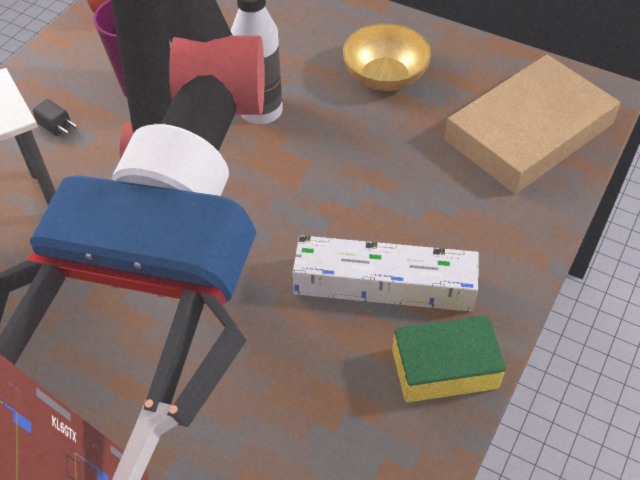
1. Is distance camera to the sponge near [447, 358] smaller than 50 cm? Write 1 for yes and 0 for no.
0
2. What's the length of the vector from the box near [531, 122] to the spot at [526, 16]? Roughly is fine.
53 cm
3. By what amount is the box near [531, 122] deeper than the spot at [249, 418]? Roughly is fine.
18 cm
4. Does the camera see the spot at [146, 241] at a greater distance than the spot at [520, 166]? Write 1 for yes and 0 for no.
0
